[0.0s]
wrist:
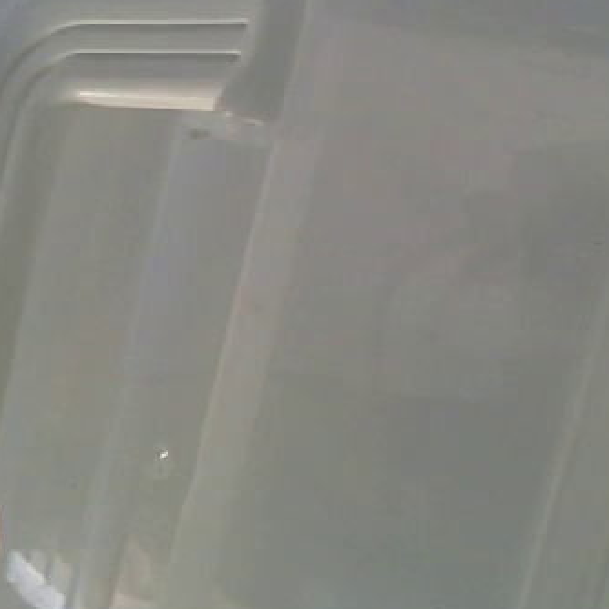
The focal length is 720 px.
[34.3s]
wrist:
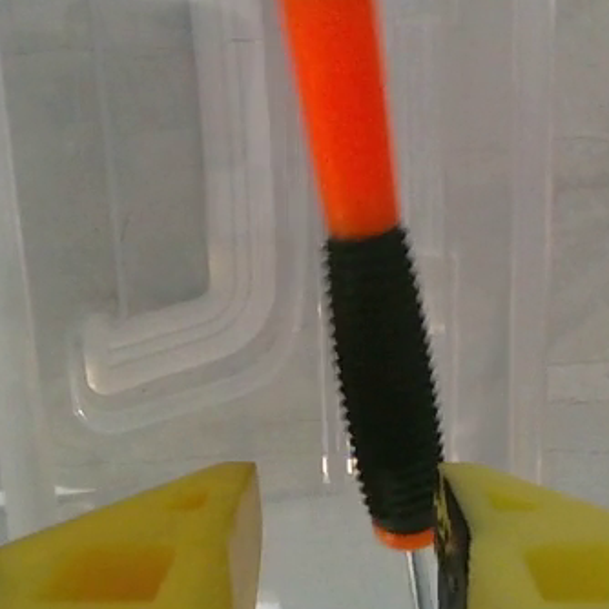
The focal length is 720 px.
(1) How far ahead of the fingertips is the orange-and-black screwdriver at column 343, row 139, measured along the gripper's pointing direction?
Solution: 0.015 meters
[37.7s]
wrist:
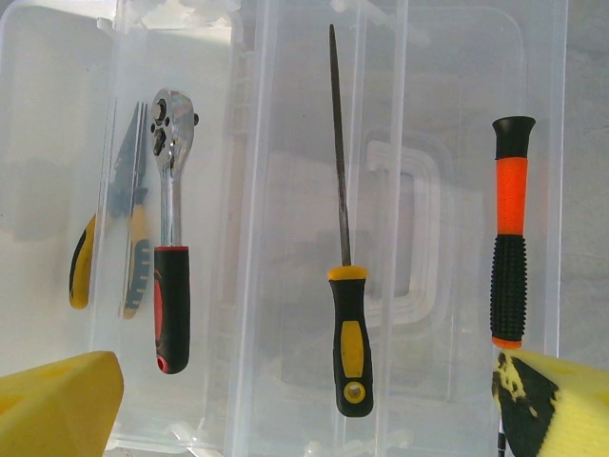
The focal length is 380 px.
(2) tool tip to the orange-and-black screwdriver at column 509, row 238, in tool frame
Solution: 0.083 meters right; 0.003 meters up; 0.067 meters forward
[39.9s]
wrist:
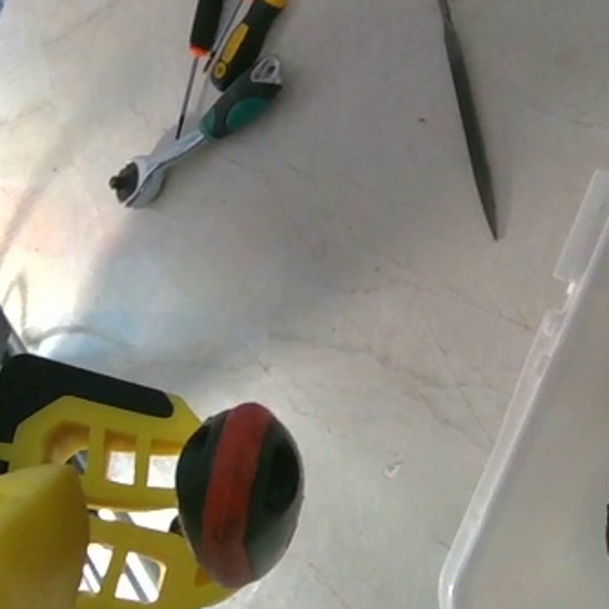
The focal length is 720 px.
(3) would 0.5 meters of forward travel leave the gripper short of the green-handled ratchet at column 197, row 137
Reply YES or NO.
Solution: NO
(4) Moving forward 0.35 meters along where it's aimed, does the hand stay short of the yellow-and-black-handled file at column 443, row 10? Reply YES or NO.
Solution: NO
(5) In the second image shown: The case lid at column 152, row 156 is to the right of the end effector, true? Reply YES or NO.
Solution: NO
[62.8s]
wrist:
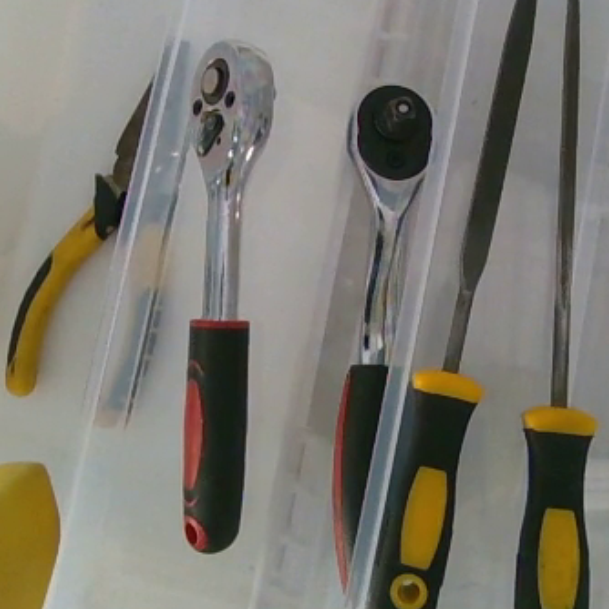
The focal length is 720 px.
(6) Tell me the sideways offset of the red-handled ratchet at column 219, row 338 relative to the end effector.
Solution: 0.035 meters left
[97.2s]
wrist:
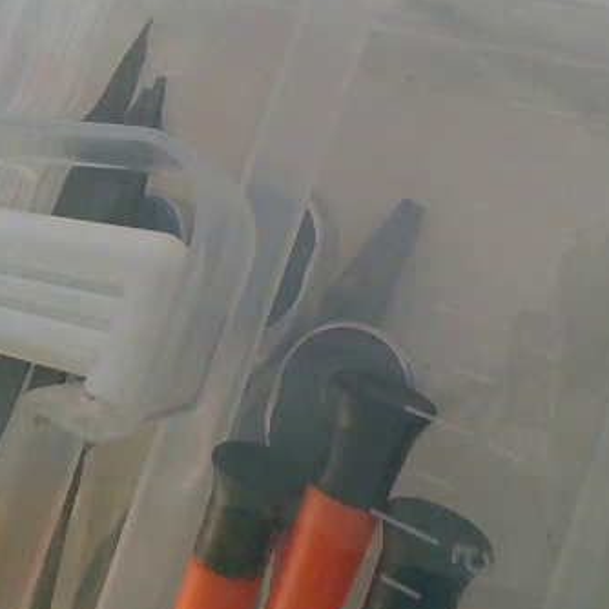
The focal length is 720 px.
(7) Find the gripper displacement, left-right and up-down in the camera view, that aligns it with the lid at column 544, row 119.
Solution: 0.054 meters right; 0.015 meters up
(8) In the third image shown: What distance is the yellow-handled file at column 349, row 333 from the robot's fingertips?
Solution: 0.064 meters
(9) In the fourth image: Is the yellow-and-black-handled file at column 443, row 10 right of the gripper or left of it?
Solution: right
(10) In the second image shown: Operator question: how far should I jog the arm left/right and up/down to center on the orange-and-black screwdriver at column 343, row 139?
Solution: 0.000 meters left; 0.044 meters up
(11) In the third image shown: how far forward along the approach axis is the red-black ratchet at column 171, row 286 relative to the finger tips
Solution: 0.093 meters
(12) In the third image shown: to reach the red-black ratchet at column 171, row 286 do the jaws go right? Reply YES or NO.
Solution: NO
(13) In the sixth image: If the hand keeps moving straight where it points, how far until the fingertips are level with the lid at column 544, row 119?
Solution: 0.117 meters
